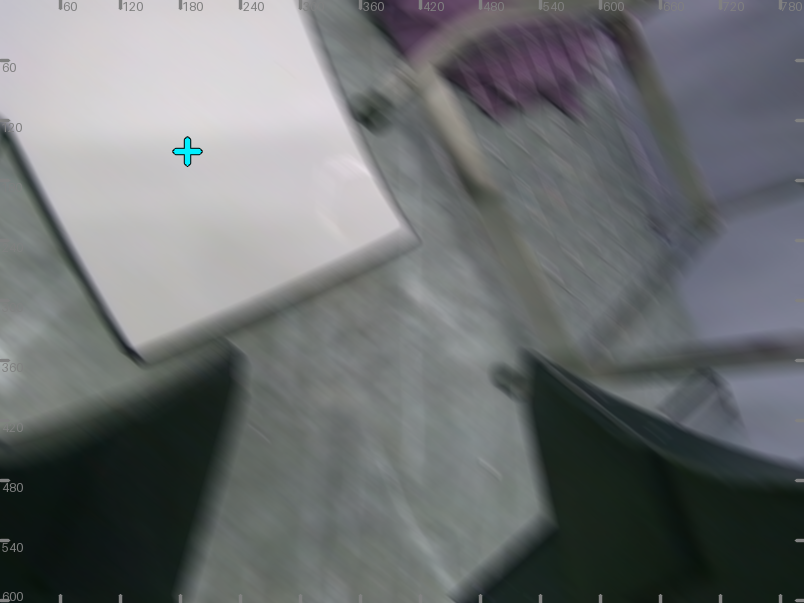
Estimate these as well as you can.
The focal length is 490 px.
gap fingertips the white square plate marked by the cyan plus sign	23.5 cm.
